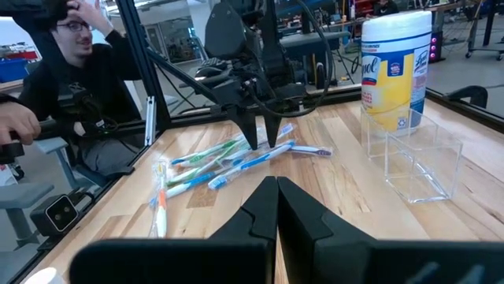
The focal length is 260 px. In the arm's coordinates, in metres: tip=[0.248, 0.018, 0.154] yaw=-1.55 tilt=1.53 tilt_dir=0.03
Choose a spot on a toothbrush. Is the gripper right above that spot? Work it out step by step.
Toothbrush: at (221, 181)
Going straight down, the gripper lands: below the picture
Error right in the picture ≈ -0.095 m
Error up in the picture ≈ 0.292 m
Picture right, in the arm's axes = (cos(yaw), sin(yaw)) = (cos(-1.55), sin(-1.55)) = (0.021, -1.000)
Picture up, in the arm's axes = (-sin(yaw), cos(yaw)) = (1.000, 0.021)
Move = error right × picture right + error up × picture up = -0.095 × (0.021, -1.000) + 0.292 × (1.000, 0.021) = (0.290, 0.101) m
Target = tip + move = (0.248, 0.018) + (0.290, 0.101) = (0.538, 0.119) m
Length of the move = √(0.290² + 0.101²) = 0.307 m
Lined up (within 0.02 m)? 0.307 ≥ 0.02, so no
